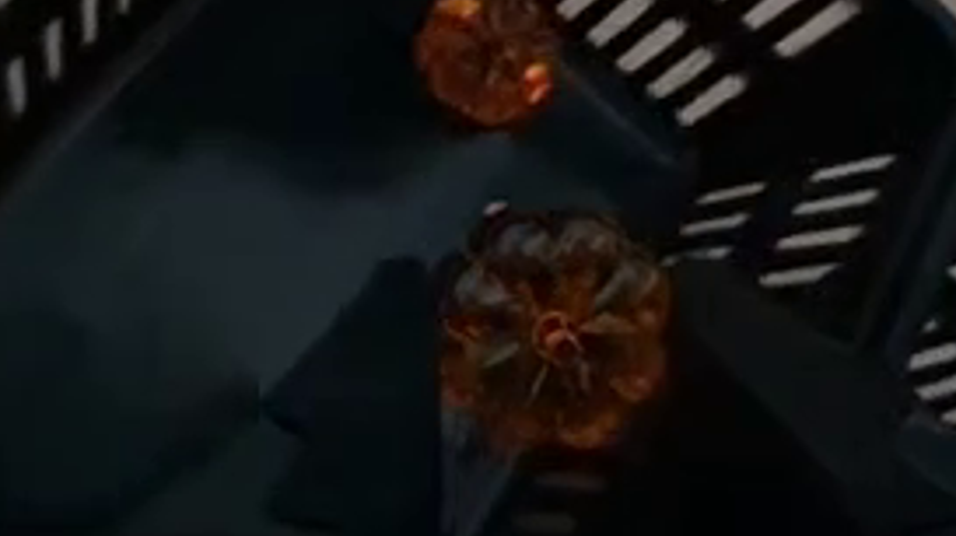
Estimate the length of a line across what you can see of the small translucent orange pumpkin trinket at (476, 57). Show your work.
Physical span ≈ 2.2 cm
Edges: (418, 57), (551, 57)
Span in pixels = 551 - 418 = 133 px
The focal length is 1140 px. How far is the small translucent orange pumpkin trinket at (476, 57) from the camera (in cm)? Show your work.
Distance from the camera = focal length · physical span / span in pixels = 1140 · 2.2 / 133 = 18.9 cm
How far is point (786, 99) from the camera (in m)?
0.182
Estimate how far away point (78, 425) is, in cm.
15.0
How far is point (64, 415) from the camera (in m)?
0.149
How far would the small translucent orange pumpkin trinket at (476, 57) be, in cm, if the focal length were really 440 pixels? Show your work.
Distance from the camera = focal length · physical span / span in pixels = 440 · 2.2 / 133 = 7.3 cm
